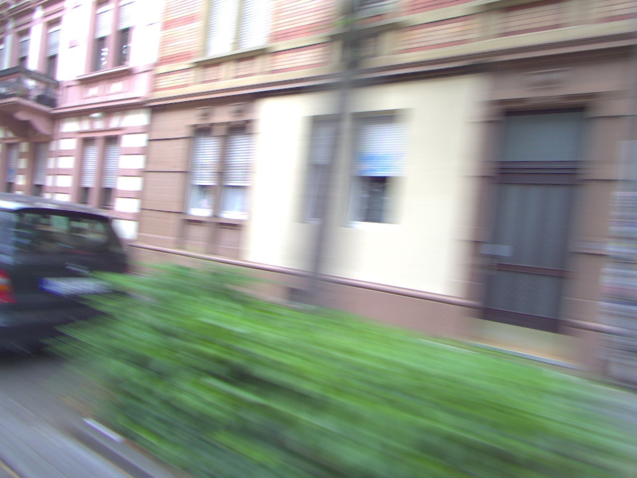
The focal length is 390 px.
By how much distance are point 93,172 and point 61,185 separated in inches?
62.9

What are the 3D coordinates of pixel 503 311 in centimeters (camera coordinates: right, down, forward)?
(265, 100, 559)

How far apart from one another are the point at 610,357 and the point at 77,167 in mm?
12824

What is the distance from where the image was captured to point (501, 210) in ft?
18.8

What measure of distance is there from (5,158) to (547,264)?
1700cm

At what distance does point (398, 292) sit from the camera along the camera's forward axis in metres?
6.10

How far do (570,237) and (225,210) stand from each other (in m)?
6.41

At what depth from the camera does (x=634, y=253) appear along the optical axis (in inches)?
186

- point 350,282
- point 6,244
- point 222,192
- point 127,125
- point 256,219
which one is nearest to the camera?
point 6,244

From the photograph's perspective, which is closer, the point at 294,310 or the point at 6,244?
the point at 6,244

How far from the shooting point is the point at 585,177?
17.1 ft

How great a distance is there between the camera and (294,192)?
7.40 m

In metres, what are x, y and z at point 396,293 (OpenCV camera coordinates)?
(1.22, 0.82, 6.12)

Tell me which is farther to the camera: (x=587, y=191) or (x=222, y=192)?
(x=222, y=192)

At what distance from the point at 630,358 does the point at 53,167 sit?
14.1 metres

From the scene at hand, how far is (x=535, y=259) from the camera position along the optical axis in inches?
215

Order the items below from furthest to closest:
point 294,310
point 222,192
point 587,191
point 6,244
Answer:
point 222,192
point 294,310
point 587,191
point 6,244

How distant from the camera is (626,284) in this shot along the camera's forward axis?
4.65 meters

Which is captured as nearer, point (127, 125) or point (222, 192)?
point (222, 192)

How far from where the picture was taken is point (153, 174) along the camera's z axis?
378 inches

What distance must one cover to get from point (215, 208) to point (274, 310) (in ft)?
9.10

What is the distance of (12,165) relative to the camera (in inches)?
550

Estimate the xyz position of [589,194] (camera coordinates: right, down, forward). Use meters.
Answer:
(3.57, -0.57, 5.19)
